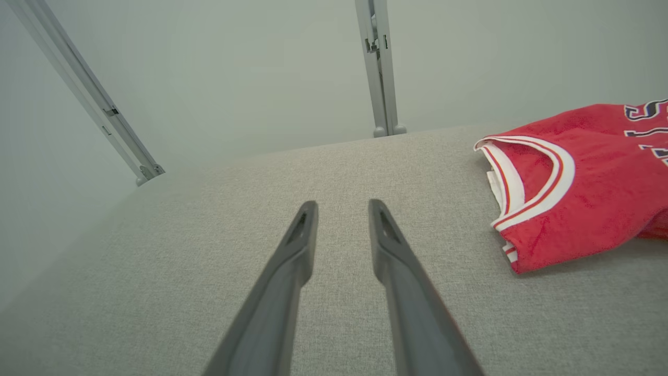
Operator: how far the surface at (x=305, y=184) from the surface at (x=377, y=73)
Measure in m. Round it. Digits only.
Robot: 0.50
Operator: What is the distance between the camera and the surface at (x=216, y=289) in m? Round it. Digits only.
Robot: 0.30
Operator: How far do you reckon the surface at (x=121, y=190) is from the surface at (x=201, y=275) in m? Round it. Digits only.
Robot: 0.88
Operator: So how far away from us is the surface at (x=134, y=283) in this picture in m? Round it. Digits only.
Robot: 0.34
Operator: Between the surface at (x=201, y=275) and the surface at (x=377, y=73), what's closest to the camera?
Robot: surface at (x=201, y=275)
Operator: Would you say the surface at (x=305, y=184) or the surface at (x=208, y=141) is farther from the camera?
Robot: surface at (x=208, y=141)
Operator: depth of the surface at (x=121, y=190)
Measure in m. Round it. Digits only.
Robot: 0.93
